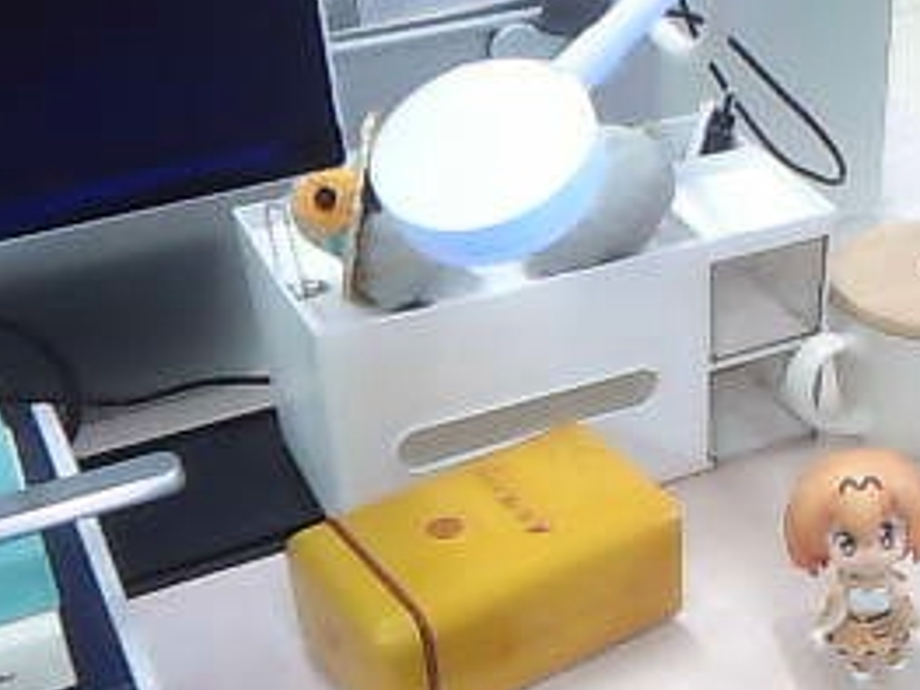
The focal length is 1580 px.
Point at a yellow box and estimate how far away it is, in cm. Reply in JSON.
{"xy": [501, 572], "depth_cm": 59.4}
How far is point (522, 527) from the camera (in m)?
0.614
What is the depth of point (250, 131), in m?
0.571
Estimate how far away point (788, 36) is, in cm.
82.4
